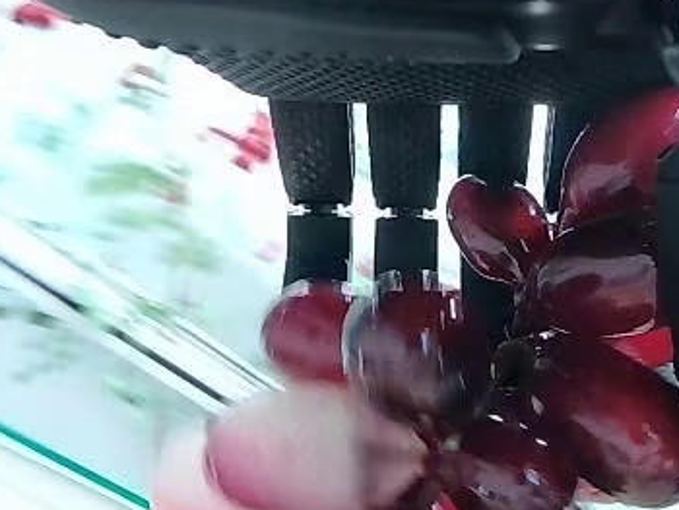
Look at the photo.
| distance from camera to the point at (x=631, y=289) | 77 mm. |
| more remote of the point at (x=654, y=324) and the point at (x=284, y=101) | The point at (x=284, y=101). |
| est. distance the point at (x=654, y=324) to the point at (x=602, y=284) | 9 mm. |
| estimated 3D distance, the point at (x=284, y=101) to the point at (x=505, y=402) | 65 mm. |
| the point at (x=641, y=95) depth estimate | 74 mm. |
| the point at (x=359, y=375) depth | 99 mm. |
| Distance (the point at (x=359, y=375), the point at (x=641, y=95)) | 61 mm. |
